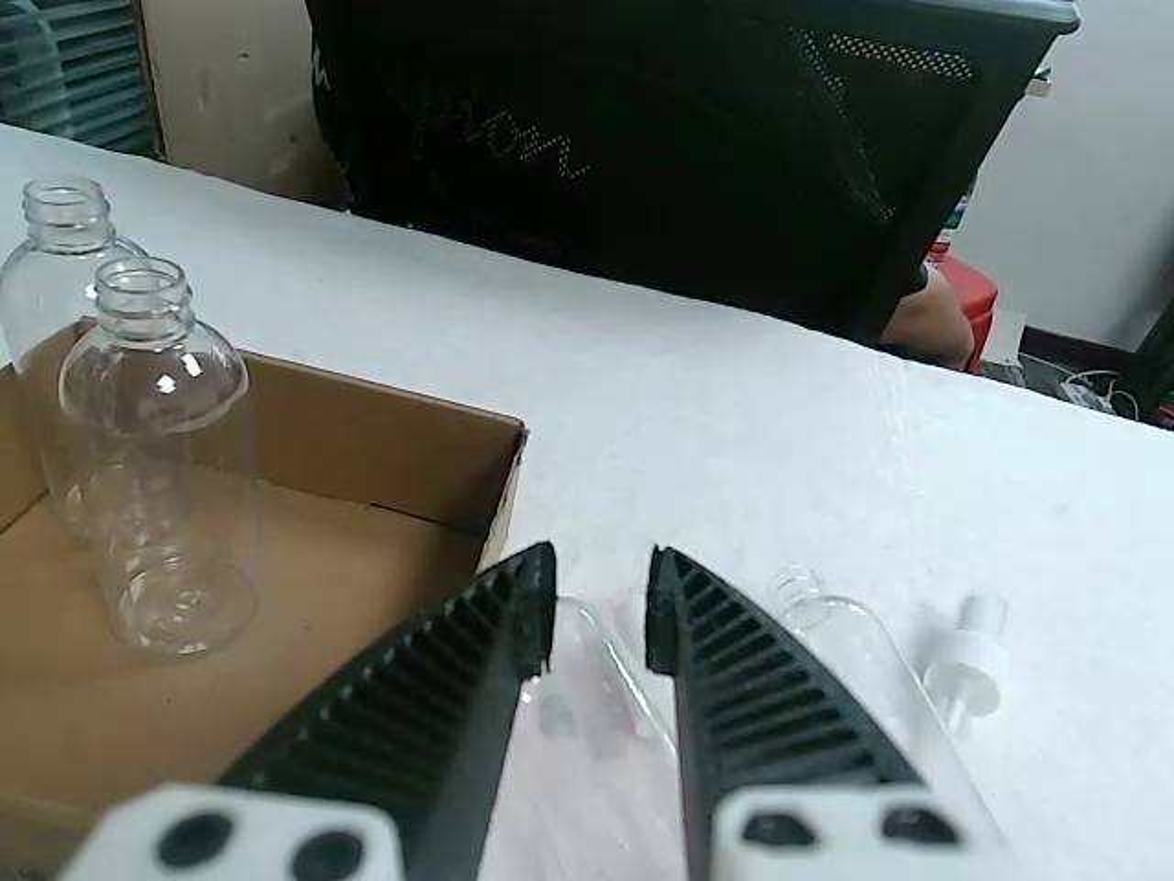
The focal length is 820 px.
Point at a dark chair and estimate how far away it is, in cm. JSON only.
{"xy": [697, 147], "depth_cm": 54.1}
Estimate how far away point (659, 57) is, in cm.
49.4
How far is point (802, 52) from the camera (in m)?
0.480
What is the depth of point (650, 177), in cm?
56.4
